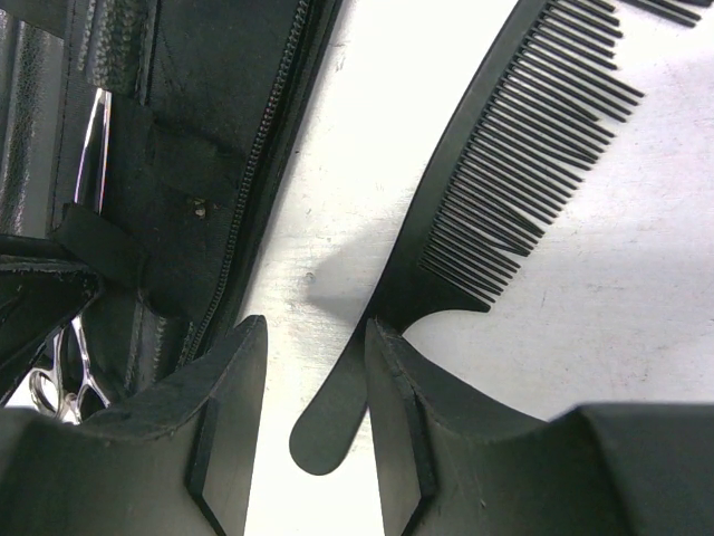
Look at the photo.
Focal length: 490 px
How far off is the silver scissors from the hand's fingertips, in mm? Number only.
133

Does the end effector have to travel left to line up with the black comb at (527, 136)?
no

depth of the black comb at (527, 136)
(Unit: mm) Number only.
122

